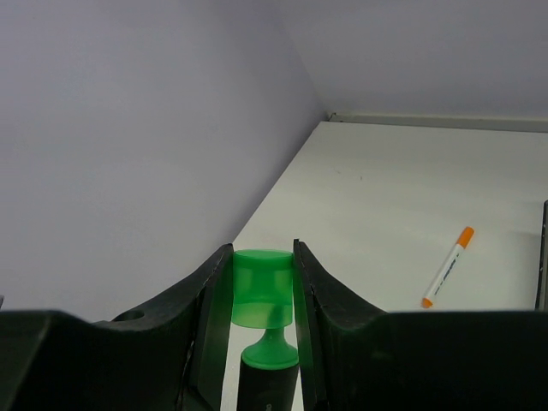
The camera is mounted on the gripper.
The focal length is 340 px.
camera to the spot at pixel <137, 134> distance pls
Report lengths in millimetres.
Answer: 521 mm
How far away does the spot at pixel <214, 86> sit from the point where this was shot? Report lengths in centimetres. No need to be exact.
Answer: 60 cm
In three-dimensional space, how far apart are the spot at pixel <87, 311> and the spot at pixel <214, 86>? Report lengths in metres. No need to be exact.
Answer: 0.43 m
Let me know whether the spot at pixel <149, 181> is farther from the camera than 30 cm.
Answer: Yes
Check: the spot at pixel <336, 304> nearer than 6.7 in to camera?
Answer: Yes
